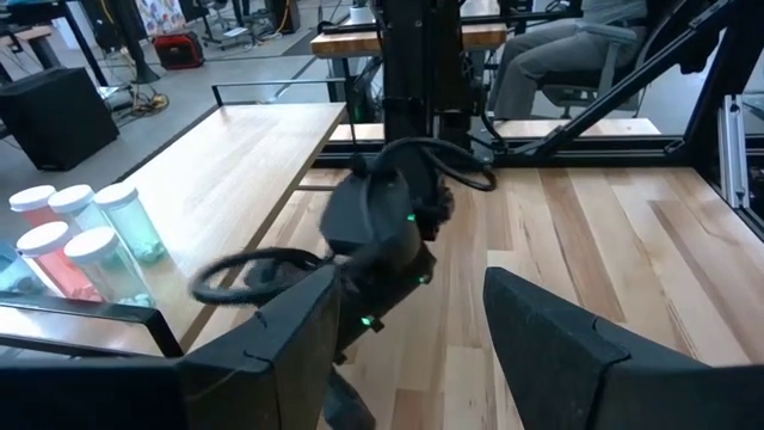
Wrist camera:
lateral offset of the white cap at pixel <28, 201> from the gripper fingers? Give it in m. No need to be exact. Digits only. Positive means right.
-0.26

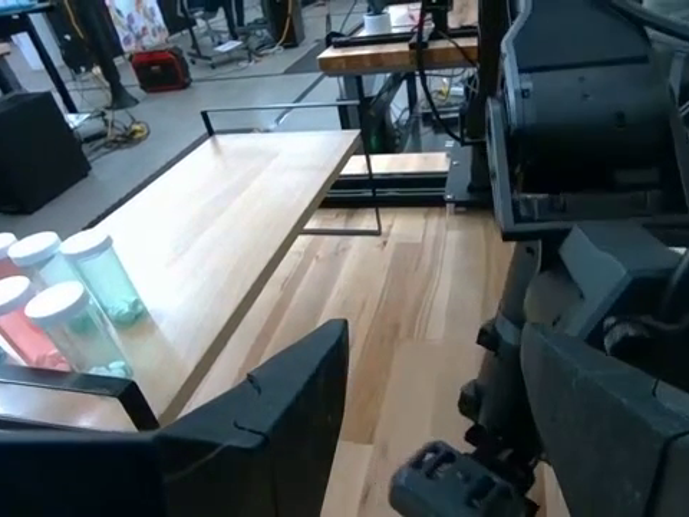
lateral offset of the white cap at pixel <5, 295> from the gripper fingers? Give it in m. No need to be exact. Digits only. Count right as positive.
-0.21

